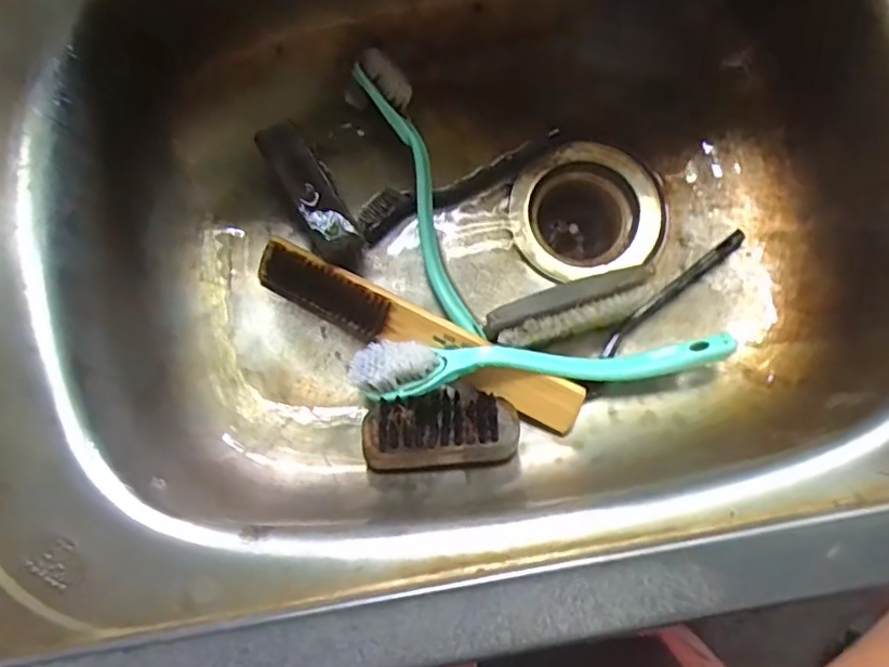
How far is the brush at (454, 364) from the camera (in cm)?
40.3
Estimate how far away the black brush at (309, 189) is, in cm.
41.8
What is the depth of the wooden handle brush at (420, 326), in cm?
41.5
